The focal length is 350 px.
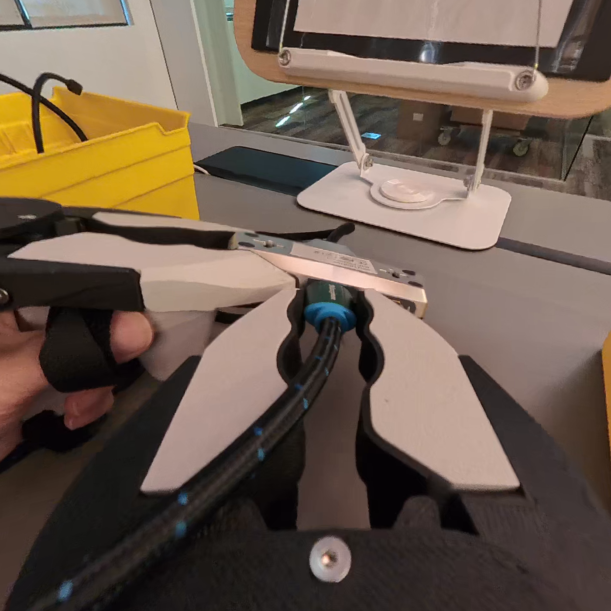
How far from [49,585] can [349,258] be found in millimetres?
140

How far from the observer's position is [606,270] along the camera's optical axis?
296mm

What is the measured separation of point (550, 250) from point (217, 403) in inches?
14.27

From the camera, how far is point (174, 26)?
2876 millimetres

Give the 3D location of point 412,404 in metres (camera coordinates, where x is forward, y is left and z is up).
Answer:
(0.078, -0.025, -0.023)

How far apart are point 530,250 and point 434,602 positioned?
1.178 ft

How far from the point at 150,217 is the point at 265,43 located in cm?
23.9

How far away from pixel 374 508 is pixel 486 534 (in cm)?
12.3

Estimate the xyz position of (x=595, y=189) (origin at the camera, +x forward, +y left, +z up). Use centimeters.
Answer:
(212.1, -188.9, 74.8)

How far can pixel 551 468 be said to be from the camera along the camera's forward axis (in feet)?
0.20

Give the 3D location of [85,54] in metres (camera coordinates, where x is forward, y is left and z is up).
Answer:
(2.634, 1.488, 1.726)

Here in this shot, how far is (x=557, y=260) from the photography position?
31.3 centimetres

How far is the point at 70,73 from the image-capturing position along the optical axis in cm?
260.3

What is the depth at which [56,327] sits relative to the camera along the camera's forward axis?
0.13 metres

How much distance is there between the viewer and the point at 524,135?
9.063 ft

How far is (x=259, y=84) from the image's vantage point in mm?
4084

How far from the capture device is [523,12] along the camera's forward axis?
0.745 ft
